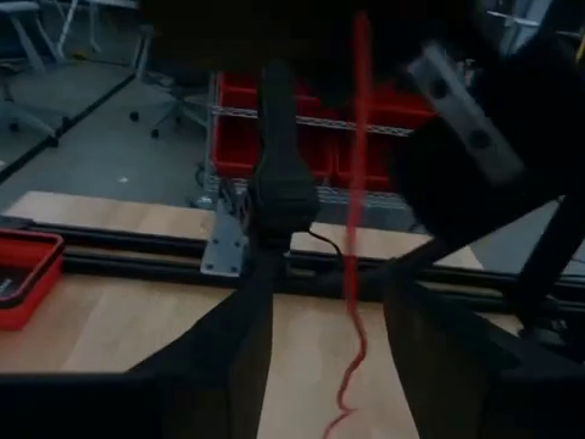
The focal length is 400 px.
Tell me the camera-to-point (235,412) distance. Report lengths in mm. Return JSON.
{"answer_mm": 70}
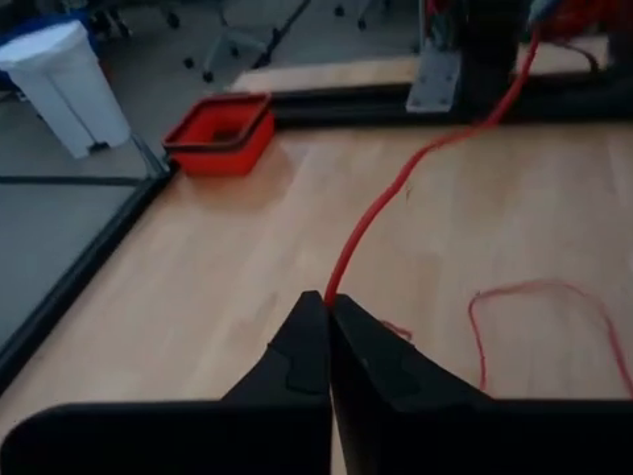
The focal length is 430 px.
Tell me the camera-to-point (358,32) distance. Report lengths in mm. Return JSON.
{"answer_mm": 2772}
